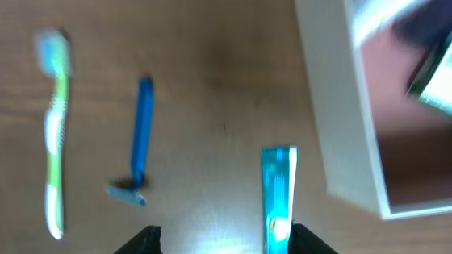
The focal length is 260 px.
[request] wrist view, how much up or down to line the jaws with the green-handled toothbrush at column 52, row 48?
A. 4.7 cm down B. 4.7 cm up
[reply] B. 4.7 cm up
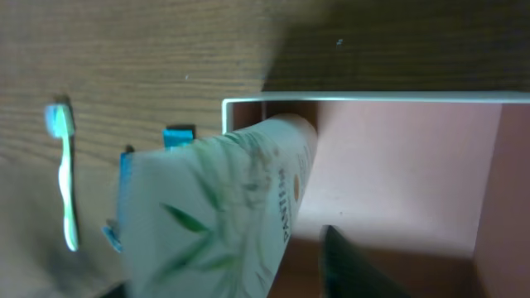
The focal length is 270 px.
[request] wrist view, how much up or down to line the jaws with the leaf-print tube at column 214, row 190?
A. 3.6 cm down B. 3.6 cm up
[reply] B. 3.6 cm up
